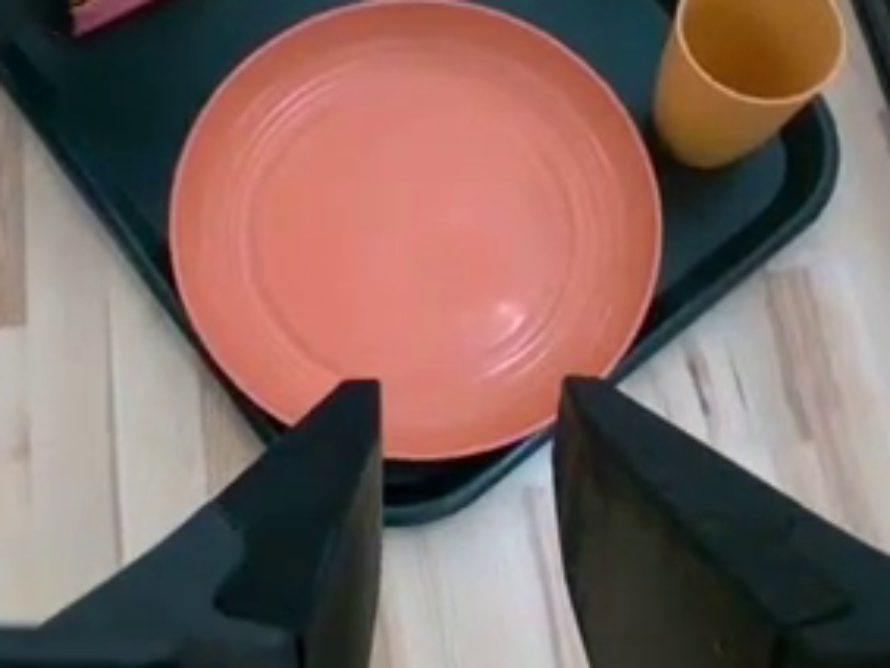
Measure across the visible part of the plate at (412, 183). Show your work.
True span ≈ 25.5 cm
Opposite edges: (185, 145), (647, 304)
Apparent span = √((647 - 185)² + (304 - 145)²) = 489 px
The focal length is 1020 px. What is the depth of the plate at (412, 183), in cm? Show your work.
Depth = focal length · true span / apparent span = 1020 · 25.5 / 489 = 53.2 cm
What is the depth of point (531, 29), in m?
0.56
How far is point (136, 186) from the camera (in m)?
0.57
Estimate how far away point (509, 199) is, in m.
0.56
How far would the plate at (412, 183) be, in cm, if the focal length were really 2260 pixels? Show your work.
Depth = focal length · true span / apparent span = 2260 · 25.5 / 489 = 117.9 cm
